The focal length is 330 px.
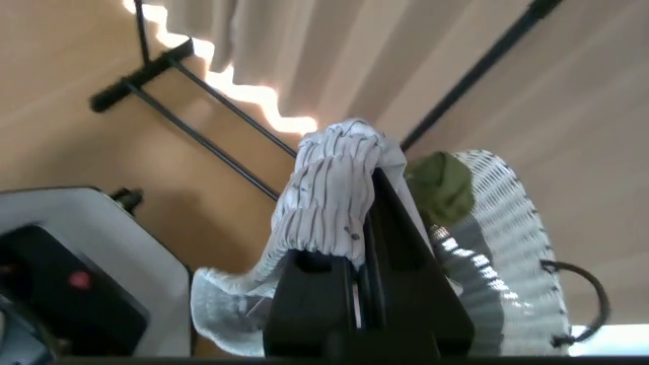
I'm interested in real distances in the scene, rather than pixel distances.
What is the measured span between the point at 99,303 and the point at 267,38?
72.0cm

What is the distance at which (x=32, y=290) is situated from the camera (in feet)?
1.608

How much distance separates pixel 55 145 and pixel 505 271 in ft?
3.641

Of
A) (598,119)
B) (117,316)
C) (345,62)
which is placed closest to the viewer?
(117,316)

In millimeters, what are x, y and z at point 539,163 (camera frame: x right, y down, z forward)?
(536, -50, 801)

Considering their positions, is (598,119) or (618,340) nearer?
(598,119)

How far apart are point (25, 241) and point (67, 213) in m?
0.070

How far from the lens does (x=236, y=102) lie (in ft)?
3.341

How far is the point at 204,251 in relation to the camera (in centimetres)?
82.8

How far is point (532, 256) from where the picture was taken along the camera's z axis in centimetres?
61.8

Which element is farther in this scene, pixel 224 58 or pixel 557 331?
pixel 224 58

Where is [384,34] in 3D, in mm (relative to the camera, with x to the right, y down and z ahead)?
(142, -339, 743)

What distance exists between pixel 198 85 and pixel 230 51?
146 millimetres

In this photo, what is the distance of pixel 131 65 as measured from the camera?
968 mm

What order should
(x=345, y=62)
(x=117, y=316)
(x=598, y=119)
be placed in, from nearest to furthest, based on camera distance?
(x=117, y=316)
(x=598, y=119)
(x=345, y=62)

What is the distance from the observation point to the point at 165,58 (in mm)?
995

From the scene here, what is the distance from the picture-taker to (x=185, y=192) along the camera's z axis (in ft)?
2.865

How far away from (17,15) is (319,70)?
88.1 centimetres

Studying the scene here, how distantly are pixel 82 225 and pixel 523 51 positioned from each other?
2.859 ft

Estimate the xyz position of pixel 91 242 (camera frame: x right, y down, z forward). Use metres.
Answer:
(-0.397, 0.101, 0.560)

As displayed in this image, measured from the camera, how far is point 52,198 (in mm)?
558

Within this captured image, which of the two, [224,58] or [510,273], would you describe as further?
[224,58]

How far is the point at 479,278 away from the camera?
0.733m
